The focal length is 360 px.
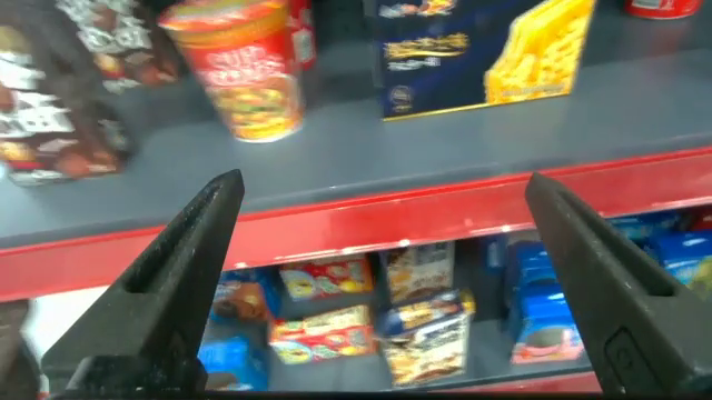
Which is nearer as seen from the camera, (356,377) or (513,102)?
(513,102)

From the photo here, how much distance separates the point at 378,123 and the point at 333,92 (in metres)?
0.08

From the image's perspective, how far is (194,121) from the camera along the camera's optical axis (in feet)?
1.15

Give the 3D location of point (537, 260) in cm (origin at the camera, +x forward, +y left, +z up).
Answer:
(49.4, -24.8, -7.5)

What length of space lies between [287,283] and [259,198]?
374mm

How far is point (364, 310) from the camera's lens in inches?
20.86

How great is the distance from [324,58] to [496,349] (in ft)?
1.54

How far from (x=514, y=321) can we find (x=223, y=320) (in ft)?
1.42

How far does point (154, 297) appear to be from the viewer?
76 millimetres

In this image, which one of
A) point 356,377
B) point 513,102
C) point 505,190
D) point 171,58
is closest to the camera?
point 505,190

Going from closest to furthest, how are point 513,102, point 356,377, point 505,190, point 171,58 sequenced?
point 505,190 < point 513,102 < point 171,58 < point 356,377

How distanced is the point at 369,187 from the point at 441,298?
261mm

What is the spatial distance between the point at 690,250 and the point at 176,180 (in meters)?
0.63

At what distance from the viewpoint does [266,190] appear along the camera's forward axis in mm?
260

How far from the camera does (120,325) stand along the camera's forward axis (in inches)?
2.74

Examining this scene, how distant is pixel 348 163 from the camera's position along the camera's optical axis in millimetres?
271

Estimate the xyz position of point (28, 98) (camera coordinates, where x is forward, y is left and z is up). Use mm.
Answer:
(256, 232, 76)

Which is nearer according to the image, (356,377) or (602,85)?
(602,85)

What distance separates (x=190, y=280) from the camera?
3.40 inches

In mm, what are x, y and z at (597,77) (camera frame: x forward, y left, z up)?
(323, -217, 115)

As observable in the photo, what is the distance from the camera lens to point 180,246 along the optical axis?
0.09 meters

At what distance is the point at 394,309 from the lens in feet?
1.51

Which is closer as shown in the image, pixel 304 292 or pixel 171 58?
pixel 171 58
